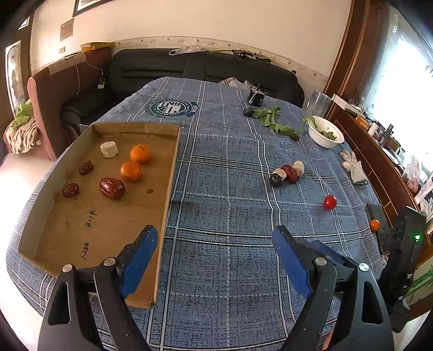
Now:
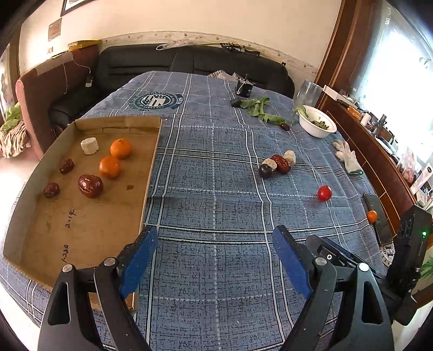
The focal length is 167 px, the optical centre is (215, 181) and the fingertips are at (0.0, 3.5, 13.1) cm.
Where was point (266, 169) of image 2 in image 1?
[276, 178]
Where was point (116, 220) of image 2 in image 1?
[137, 222]
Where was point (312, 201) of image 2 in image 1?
[318, 209]
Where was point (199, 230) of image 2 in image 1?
[215, 233]
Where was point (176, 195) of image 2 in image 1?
[193, 200]
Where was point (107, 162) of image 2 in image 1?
[129, 167]
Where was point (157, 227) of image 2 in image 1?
[176, 229]
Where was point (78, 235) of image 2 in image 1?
[99, 234]
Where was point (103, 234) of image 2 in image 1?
[124, 234]
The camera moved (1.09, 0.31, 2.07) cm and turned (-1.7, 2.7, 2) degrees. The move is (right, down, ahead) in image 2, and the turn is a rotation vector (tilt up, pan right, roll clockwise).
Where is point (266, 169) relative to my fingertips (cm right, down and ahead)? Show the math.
Match in image 1: (276, 178)
Lens distortion: small
With the camera's turn undone = (276, 178) rotated by (1.7, -2.7, -2) degrees = (267, 171)
Disparity in y = 171 - 169 = 2 px, too small to triangulate
Estimated depth ~ 27.4 cm
Right of the camera ~ 8.7 cm
Down from the camera ~ -2.0 cm
From the fingertips = (right, down, depth) - fingertips = (8.7, -2.0, 27.4) - (0.0, 3.5, 13.1) = (8.7, -5.5, 14.3) cm
Between the fingers? no
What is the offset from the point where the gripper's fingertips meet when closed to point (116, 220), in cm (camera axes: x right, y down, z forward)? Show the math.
Match in image 1: (137, 222)
Lens distortion: too large to triangulate
Estimated depth ~ 17.3 cm
Right of the camera ~ -12.1 cm
Down from the camera ~ 4.8 cm
From the fingertips = (right, down, depth) - fingertips = (-12.1, 4.8, 17.3) - (0.0, 3.5, 13.1) = (-12.1, 1.3, 4.2) cm
Between the fingers? no
